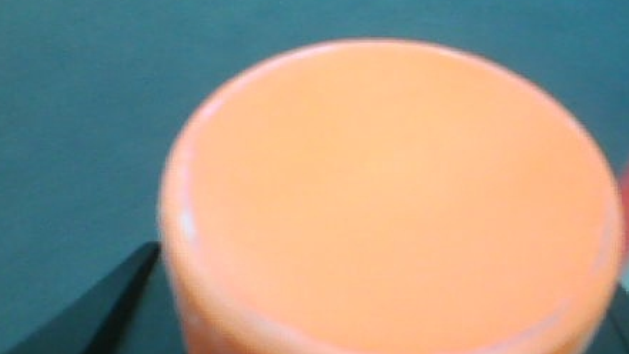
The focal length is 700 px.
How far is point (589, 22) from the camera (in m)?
0.65
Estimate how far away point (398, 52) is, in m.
0.09
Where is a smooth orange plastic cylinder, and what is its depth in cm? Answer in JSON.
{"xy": [392, 230], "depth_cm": 7.6}
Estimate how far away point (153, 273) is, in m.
0.10
